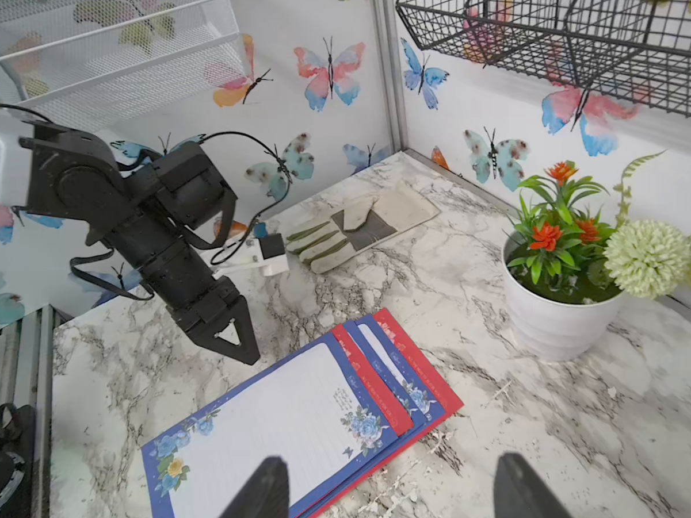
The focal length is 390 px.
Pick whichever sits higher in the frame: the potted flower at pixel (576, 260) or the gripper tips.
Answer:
the potted flower at pixel (576, 260)
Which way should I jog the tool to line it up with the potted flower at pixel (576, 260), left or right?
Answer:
right
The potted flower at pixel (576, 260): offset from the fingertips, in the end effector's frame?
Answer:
7.2in to the right, then 3.0in down, then 10.5in forward
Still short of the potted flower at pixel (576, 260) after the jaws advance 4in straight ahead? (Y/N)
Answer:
Y
